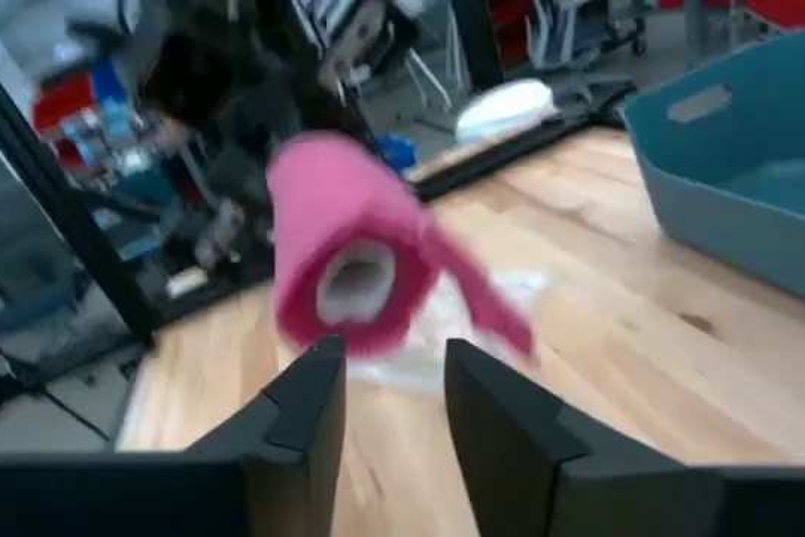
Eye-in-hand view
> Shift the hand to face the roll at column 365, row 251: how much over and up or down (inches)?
left: 0.3 inches, up: 0.7 inches
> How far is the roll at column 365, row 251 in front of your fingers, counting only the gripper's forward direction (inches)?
approximately 0.8 inches
